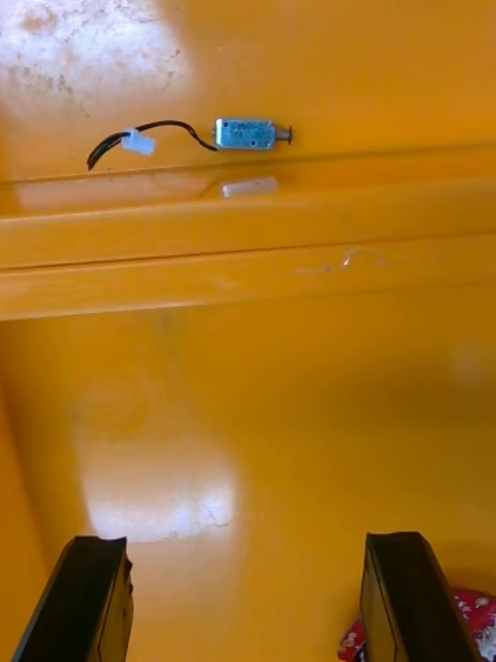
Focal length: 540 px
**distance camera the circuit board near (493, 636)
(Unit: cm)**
25.7

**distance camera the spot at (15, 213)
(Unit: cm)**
15.8

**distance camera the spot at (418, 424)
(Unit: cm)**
23.8

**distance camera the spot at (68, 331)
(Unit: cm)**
23.0

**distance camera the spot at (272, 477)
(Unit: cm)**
25.1

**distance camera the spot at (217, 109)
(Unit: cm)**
19.5

